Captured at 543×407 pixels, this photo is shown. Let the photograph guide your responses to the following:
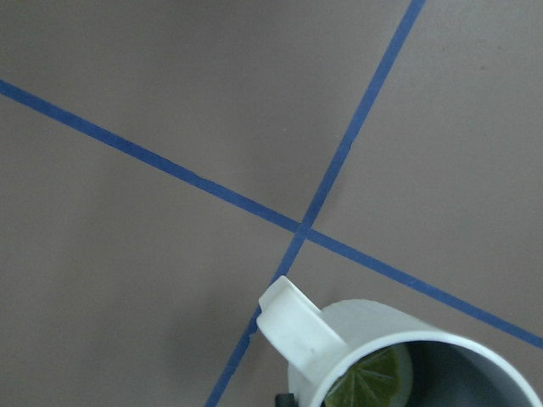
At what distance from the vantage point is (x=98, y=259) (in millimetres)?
317

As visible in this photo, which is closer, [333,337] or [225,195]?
[333,337]

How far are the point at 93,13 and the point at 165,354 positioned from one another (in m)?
0.27

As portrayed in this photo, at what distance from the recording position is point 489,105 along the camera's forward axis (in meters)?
0.32

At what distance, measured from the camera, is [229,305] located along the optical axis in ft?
1.09

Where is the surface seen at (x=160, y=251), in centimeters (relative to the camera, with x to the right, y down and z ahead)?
(-9.0, 3.7, 32.1)

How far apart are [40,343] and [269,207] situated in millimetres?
220

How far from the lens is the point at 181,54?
29.7 cm

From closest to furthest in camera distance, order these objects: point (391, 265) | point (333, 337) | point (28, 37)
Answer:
point (333, 337), point (28, 37), point (391, 265)

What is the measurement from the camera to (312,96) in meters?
0.31

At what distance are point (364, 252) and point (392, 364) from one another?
0.464 ft

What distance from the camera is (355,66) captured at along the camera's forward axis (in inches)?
12.19

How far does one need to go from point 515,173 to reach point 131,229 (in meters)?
0.32

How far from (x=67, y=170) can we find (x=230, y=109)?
0.13 meters

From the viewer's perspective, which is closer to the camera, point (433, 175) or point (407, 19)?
point (407, 19)

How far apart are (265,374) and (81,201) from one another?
21.3 centimetres

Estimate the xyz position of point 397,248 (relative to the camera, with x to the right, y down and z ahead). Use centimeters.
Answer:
(10.7, 3.6, 33.8)

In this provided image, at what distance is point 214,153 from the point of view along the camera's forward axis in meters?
0.31

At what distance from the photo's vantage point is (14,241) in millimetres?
309

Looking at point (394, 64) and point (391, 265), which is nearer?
point (394, 64)

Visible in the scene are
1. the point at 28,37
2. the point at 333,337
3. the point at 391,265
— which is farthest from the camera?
the point at 391,265

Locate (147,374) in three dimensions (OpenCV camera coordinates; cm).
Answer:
(-10.7, 14.4, 33.7)

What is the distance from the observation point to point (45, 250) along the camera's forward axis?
12.31 inches
